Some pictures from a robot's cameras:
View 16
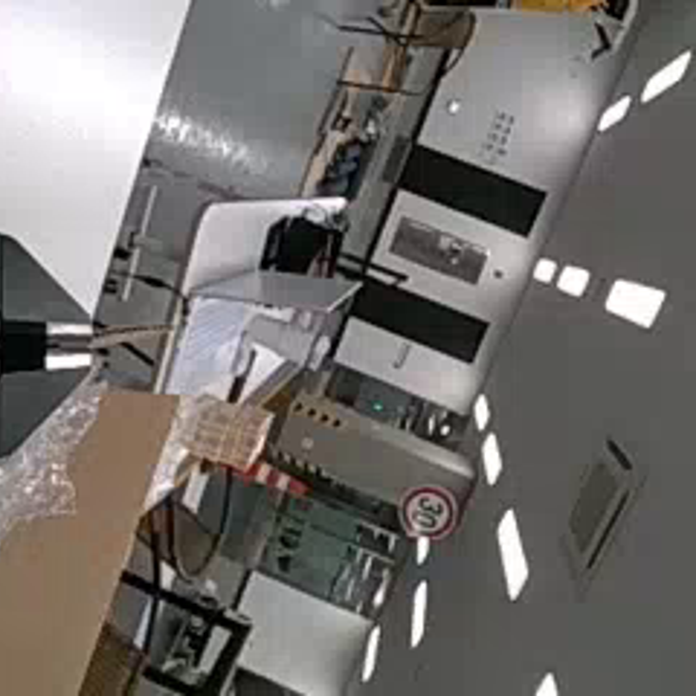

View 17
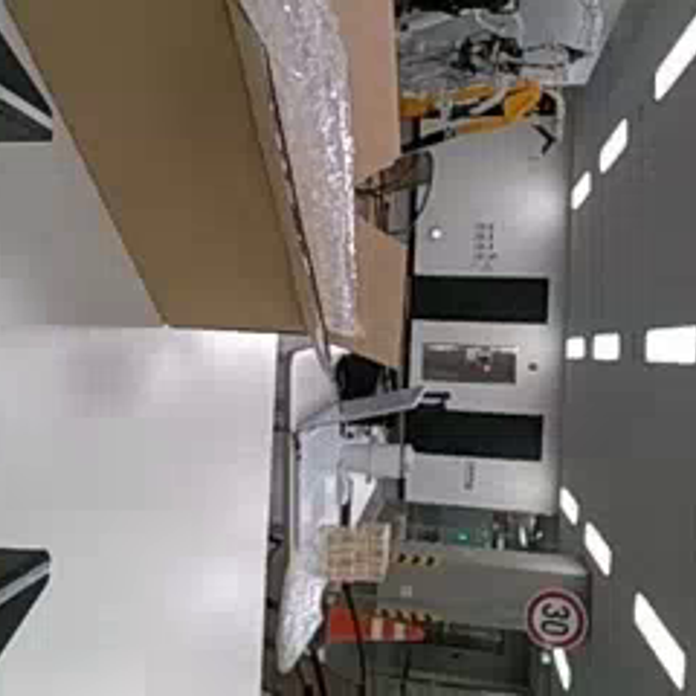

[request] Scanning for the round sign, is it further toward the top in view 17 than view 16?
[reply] no
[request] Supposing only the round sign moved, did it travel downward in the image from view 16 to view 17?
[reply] yes
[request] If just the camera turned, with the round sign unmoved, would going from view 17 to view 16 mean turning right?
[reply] yes
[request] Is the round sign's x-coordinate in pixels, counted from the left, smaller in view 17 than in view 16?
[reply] no
